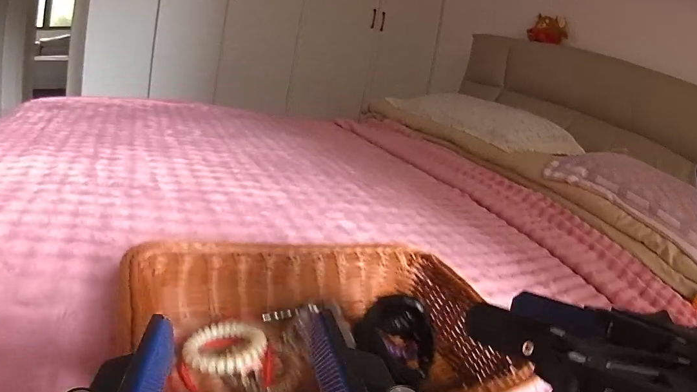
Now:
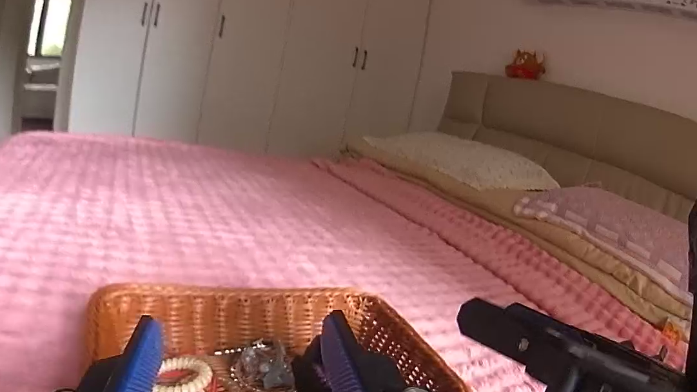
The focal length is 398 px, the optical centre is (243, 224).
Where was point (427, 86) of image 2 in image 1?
[447, 49]
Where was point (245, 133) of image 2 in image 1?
[263, 95]
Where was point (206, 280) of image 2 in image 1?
[242, 237]
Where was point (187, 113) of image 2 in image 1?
[203, 76]
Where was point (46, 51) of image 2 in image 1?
[54, 23]
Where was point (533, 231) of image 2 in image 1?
[564, 195]
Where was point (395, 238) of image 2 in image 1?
[428, 198]
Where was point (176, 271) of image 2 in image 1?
[209, 229]
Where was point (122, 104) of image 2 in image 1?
[137, 68]
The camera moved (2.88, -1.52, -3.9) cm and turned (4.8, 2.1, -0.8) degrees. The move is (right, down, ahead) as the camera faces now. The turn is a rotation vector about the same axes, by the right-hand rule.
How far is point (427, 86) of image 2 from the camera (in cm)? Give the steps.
Same point in image 1: (447, 49)
Lens distortion: too large to triangulate
Estimated depth ≈ 230.4 cm
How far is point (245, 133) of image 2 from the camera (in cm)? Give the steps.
Same point in image 1: (263, 95)
Lens distortion: small
Without the rotation = (263, 95) rotated by (-4.8, -2.1, 0.8) degrees = (250, 131)
Shift in x = 250 - 245 = 5 px, too small to triangulate
Estimated depth ≈ 223.5 cm
